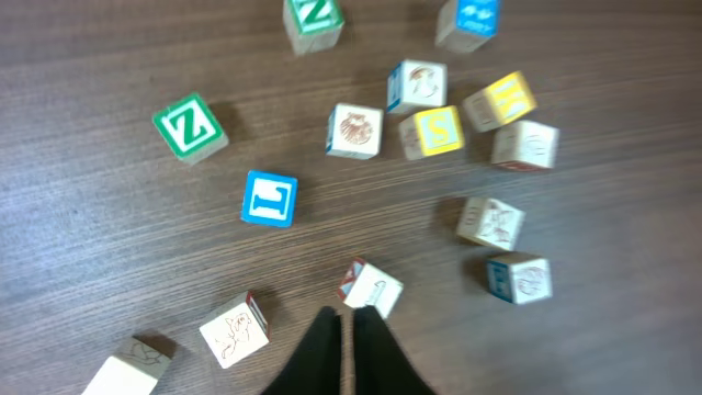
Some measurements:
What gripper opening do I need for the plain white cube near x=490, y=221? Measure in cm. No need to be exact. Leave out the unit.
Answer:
4
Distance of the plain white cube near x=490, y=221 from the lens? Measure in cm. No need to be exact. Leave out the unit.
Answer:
25
